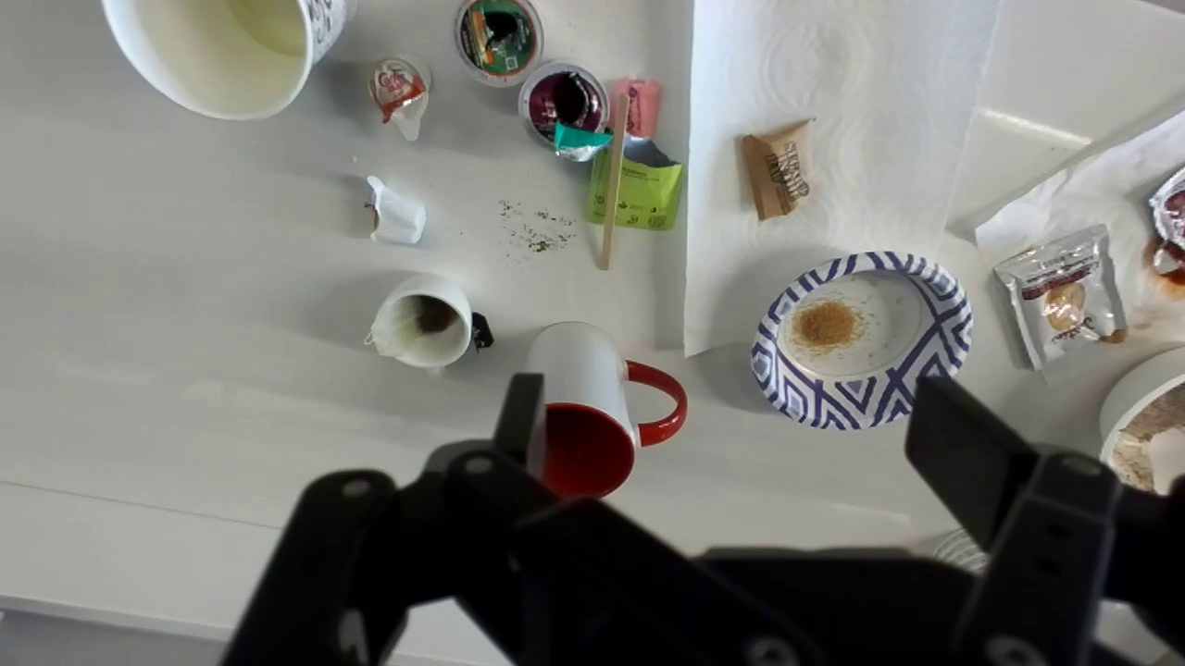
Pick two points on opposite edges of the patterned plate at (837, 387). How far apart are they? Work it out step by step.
Real size ≈ 14.7 cm
Opposite edges: (779, 409), (942, 269)
Size in the image = √((942 - 779)² + (409 - 269)²) = 215 px
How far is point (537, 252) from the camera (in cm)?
48.2
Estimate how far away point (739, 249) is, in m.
0.474
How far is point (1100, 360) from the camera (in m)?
0.525
